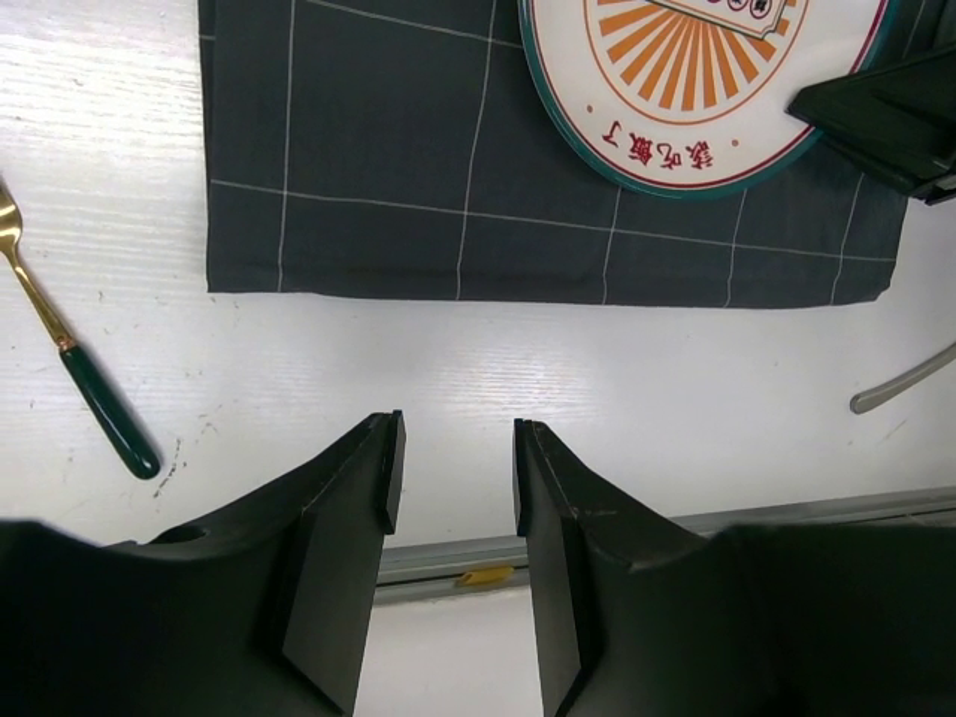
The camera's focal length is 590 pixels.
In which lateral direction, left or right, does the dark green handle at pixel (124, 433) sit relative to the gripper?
Left.
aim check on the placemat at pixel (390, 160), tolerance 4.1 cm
nope
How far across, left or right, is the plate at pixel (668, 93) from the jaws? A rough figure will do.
Probably 10 cm right.
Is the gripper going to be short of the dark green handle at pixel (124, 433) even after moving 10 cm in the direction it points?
nope
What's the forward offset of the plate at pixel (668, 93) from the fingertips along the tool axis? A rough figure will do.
22 cm ahead.
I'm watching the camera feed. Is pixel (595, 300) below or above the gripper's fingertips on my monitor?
Pixel (595, 300) appears above the gripper's fingertips in the picture.
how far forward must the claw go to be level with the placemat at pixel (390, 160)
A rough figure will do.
Something like 20 cm.
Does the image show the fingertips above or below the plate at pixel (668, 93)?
In the image, the fingertips are below the plate at pixel (668, 93).
